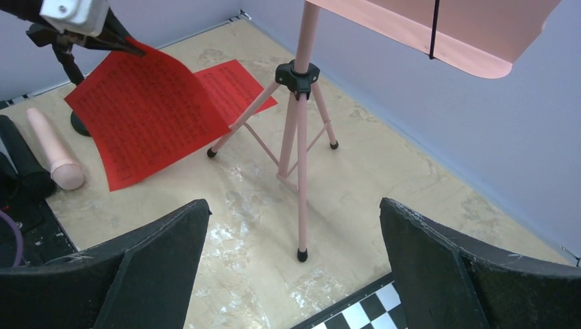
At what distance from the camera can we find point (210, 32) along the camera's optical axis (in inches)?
35.69

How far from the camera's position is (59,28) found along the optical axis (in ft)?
1.031

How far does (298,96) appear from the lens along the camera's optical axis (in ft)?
1.315

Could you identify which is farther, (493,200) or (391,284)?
(493,200)

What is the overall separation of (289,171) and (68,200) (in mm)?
429

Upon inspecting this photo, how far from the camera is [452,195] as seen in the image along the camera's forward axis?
68.5 centimetres

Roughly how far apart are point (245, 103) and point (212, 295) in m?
0.462

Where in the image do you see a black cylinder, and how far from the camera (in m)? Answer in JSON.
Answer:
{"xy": [21, 161], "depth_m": 0.547}

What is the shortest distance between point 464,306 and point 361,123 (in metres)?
0.727

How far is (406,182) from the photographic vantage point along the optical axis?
0.687m

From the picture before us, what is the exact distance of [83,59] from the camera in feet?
2.494

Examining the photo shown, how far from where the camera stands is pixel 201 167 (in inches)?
25.09

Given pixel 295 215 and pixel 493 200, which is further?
pixel 493 200

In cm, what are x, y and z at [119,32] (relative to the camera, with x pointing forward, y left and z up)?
(40.4, 24.3, 18.7)

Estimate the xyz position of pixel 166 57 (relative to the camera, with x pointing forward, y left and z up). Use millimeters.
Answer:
(455, 199, 171)

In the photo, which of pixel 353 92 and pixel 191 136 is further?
pixel 353 92

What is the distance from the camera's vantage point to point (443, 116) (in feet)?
2.305
